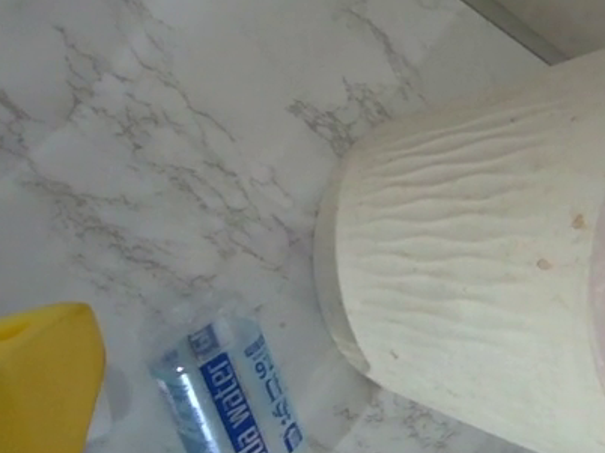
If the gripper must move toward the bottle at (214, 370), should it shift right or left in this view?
left

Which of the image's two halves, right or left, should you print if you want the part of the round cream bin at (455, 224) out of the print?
left

